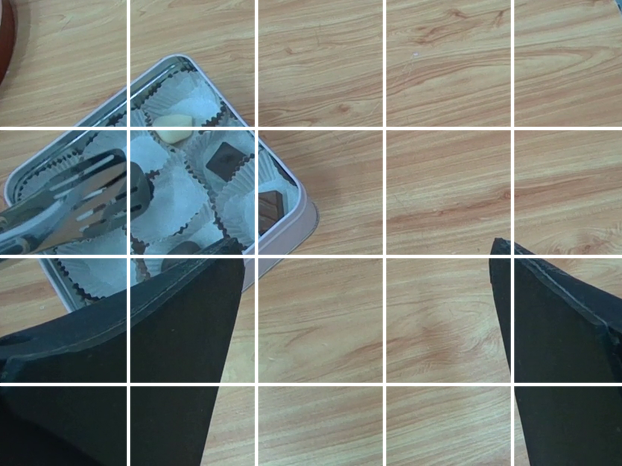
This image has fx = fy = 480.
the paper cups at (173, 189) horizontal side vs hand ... Left
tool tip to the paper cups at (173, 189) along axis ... 0.169 m
